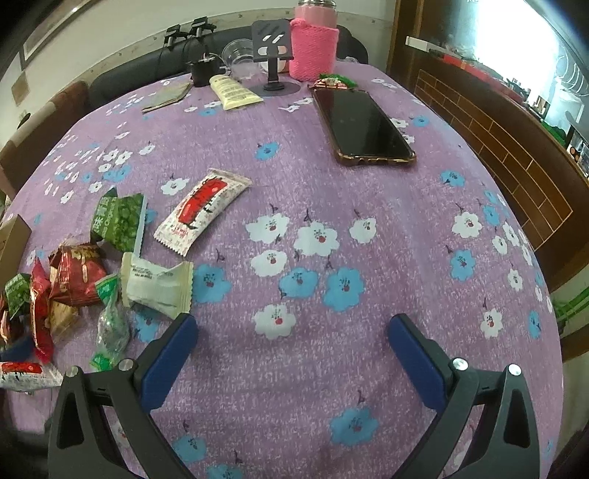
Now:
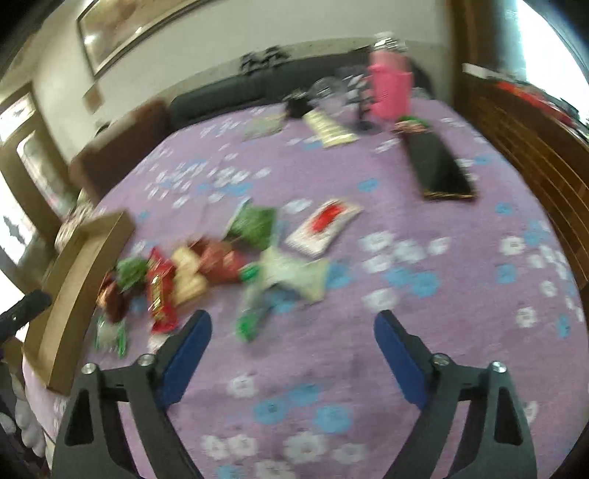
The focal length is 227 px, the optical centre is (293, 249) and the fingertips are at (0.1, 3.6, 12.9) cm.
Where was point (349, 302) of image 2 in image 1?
[227, 327]
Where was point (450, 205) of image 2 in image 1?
[378, 172]
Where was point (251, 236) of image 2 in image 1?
[109, 236]
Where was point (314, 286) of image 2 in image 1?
[177, 302]
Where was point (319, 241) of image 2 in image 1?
[188, 235]
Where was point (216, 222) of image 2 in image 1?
[89, 220]
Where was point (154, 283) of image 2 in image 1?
[32, 307]
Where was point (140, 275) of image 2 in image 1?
[25, 297]
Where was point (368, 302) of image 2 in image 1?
[253, 326]
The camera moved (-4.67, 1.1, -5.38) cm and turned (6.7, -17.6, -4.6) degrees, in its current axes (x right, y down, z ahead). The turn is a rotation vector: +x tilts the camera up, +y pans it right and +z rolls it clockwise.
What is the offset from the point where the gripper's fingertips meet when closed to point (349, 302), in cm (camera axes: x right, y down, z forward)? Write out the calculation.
In image 1: (227, 327)
Lens distortion: too large to triangulate
Depth: about 16.4 cm
Right of the camera: about 4.2 cm
Down from the camera: about 4.0 cm
Offset = (right, down, depth) - fingertips = (4.2, 4.0, 16.4) - (0.1, 3.6, 12.9) = (4.1, 0.4, 3.5) cm
Is that point where the fingertips would close? no
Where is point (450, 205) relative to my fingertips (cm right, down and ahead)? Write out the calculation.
In image 1: (378, 172)
Lens distortion: too large to triangulate
Depth: about 19.7 cm
Right of the camera: about 16.8 cm
Down from the camera: about -4.7 cm
Offset = (right, down, depth) - fingertips = (16.8, -4.7, 19.7) - (0.1, 3.6, 12.9) = (16.7, -8.3, 6.8) cm
Is that point where the fingertips would close? no
